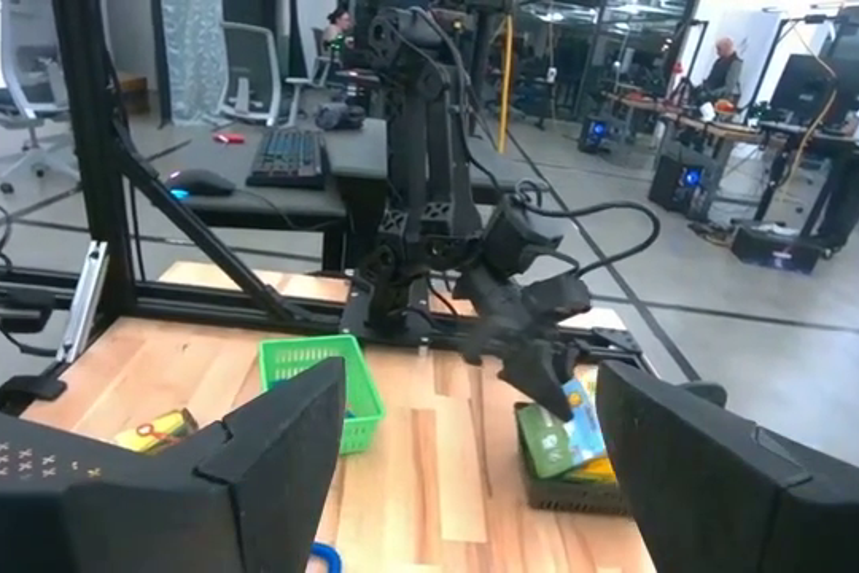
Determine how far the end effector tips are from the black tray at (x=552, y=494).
43.9 centimetres
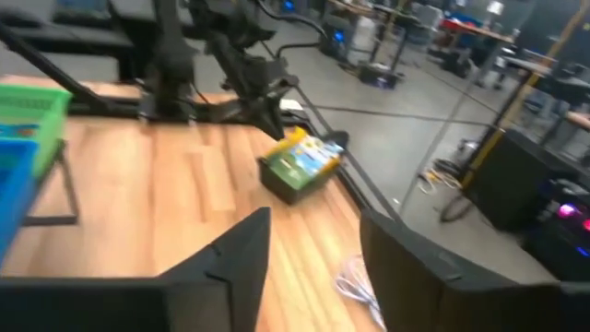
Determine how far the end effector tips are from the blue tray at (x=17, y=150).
29.6 centimetres
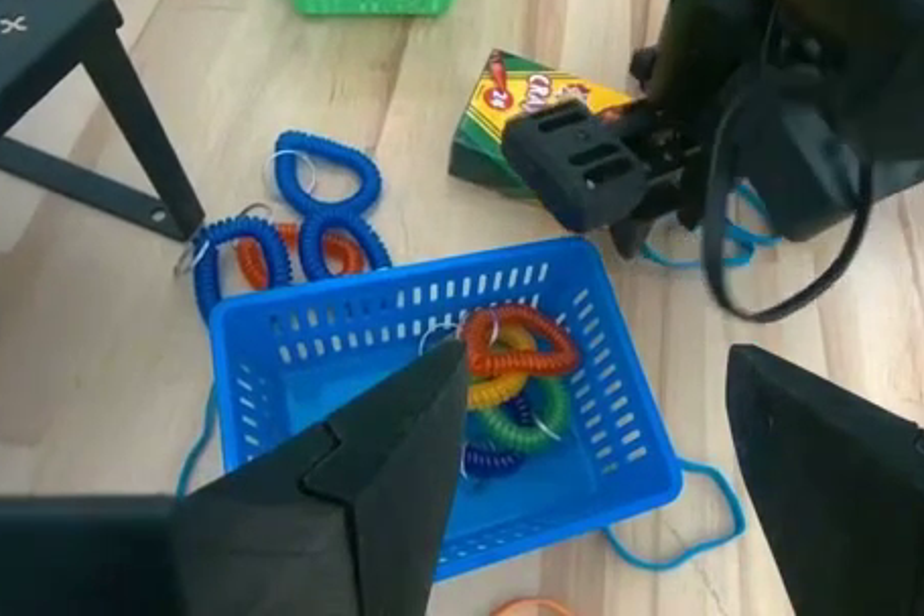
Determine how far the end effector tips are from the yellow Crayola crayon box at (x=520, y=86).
27.3 centimetres
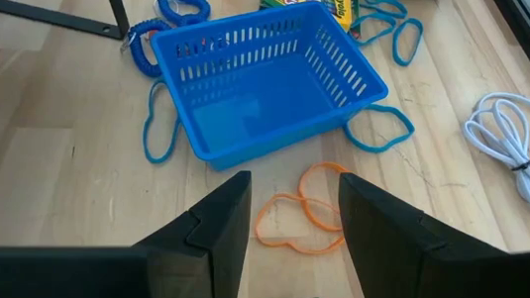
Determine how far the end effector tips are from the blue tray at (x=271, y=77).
20.8 centimetres
